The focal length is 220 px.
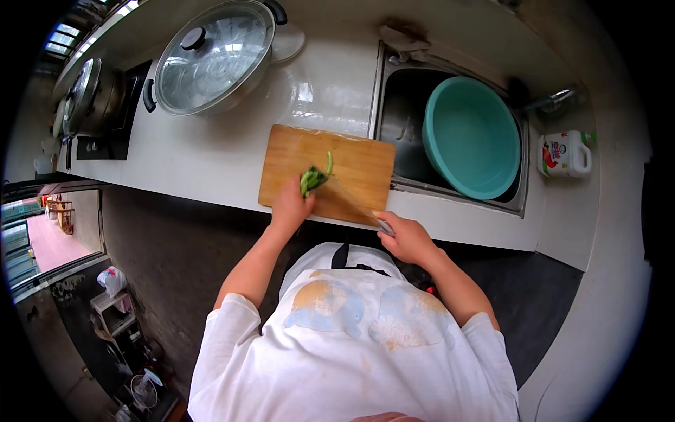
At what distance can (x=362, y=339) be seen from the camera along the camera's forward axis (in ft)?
0.692

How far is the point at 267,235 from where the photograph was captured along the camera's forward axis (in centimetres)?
39.2

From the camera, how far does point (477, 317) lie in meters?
0.259

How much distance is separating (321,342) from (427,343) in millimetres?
125

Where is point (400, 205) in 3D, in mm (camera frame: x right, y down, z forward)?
(171, -15, 505)

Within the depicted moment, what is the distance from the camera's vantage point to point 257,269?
1.214 ft

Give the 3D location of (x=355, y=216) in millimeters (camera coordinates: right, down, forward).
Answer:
(63, 13, 519)

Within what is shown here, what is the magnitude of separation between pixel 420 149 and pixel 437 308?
23.52 inches

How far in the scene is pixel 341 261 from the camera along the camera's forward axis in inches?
15.40

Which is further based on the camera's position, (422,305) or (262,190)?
(262,190)

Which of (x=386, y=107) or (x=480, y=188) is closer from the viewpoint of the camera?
(x=480, y=188)

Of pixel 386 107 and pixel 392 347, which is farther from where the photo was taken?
pixel 386 107

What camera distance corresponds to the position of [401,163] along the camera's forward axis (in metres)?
0.699

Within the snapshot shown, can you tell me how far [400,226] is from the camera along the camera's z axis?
373mm

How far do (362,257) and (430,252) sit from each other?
5.57 inches

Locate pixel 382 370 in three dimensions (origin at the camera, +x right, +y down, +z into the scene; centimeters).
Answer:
(5.3, 16.2, 17.1)

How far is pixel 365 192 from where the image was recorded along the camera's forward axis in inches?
19.59

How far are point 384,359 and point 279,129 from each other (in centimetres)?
49.6

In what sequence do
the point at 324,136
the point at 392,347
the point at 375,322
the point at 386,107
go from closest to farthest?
the point at 392,347 < the point at 375,322 < the point at 324,136 < the point at 386,107

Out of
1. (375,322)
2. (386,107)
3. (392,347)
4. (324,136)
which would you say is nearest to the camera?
(392,347)

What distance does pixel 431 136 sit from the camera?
0.495 meters

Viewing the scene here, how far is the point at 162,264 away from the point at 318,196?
1.594 metres

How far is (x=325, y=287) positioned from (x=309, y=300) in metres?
0.033
